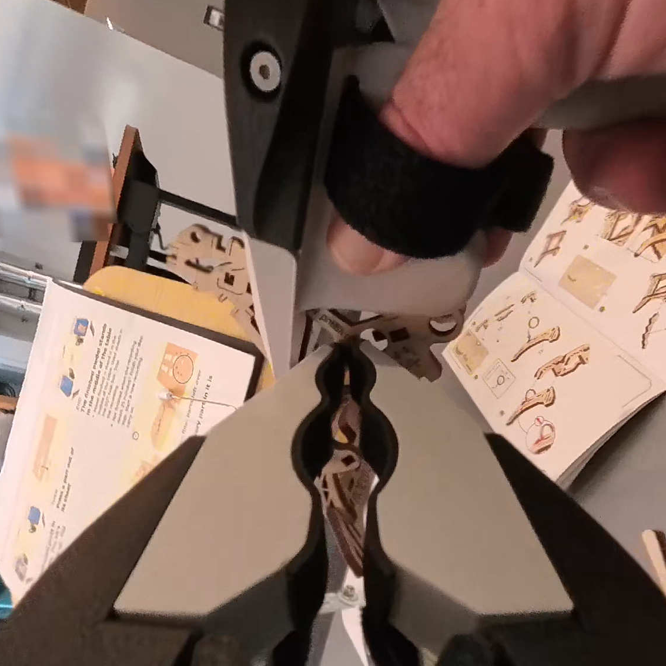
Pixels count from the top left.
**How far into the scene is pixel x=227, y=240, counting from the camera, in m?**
0.154 metres

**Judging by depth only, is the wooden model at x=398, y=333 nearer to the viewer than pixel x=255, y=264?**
no

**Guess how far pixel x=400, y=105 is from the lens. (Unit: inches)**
3.6 inches

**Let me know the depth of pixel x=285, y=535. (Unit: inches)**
2.8 inches

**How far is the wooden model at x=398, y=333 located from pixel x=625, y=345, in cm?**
17.4 centimetres

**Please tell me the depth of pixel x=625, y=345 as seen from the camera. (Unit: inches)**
10.0 inches

